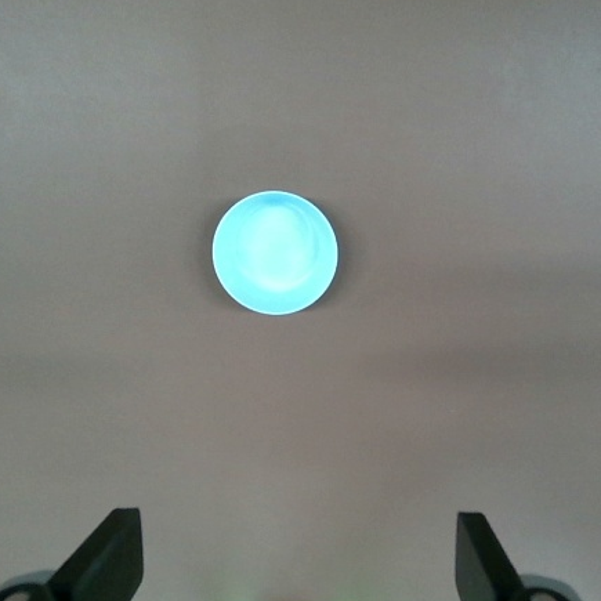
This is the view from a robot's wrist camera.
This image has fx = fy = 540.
[request] How wide is the light blue bowl, for grasping purposes, in centimeters? Roughly is fine. Reply in plain English.
[reply] Around 12 cm across.
